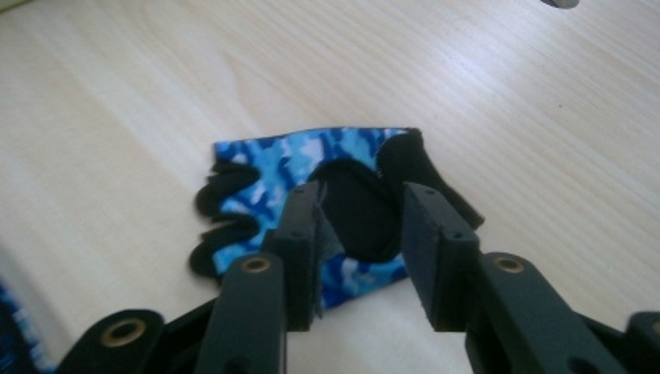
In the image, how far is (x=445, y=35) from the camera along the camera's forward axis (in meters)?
0.233

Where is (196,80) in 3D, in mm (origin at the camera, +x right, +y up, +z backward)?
(-73, 60, -186)

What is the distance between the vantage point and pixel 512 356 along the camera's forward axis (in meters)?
0.053

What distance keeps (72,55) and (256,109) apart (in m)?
0.103

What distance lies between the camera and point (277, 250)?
2.96 inches

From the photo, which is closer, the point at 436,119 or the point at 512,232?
the point at 512,232

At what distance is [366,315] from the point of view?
0.148 m

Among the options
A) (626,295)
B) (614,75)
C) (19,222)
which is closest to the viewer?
(19,222)

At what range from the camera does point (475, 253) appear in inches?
2.90

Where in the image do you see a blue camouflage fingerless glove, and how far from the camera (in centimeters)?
(296, 159), 16.1 centimeters

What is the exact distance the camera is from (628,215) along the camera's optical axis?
195 mm

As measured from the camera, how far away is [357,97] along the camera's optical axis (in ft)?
0.650

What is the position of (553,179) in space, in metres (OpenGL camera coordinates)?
(0.131, 0.005, -0.196)

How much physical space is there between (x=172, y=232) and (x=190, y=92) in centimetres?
7.8

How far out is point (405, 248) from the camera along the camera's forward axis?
100mm

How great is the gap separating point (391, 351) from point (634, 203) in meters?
0.175

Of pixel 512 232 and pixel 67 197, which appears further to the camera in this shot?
pixel 512 232

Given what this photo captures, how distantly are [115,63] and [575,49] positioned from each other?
0.310 m
